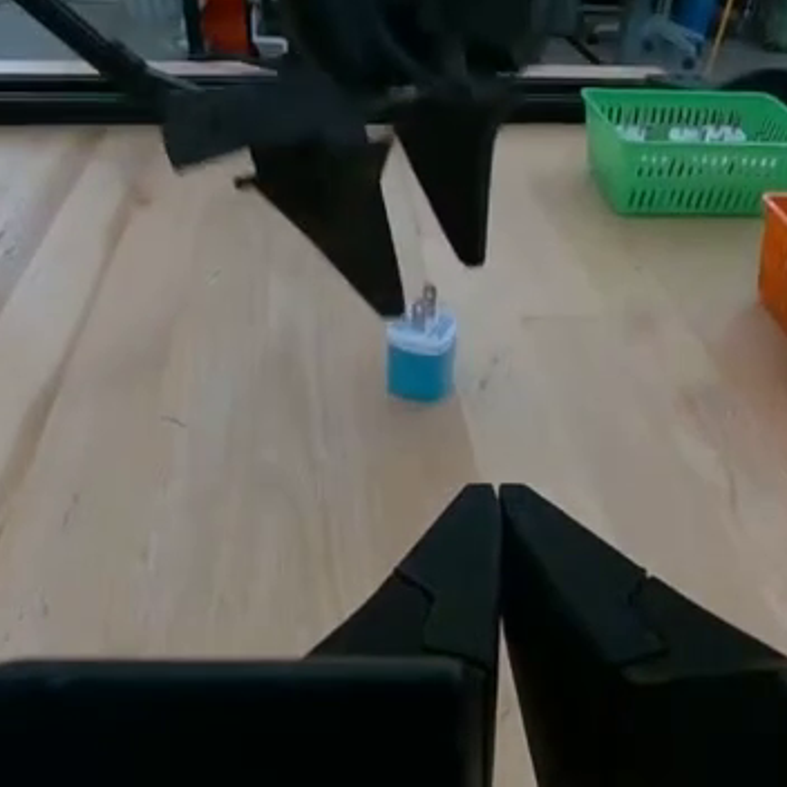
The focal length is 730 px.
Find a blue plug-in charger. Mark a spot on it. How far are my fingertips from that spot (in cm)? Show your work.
Where the fingertips would meet: at (497, 511), depth ≈ 10.9 cm
Blue plug-in charger: at (423, 332), depth ≈ 33.4 cm
Forward = object depth − fingertip depth = 33.4 − 10.9 = 22.5 cm
Right of the fingertips ≈ -1.2 cm
Down from the fingertips ≈ -4.4 cm
Total distance = √(forward² + right² + down²) = √(22.5² + (-1.2)² + (-4.4)²) = 23.0 cm
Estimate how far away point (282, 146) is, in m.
0.229
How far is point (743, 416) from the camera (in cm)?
34.8
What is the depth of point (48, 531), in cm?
27.8
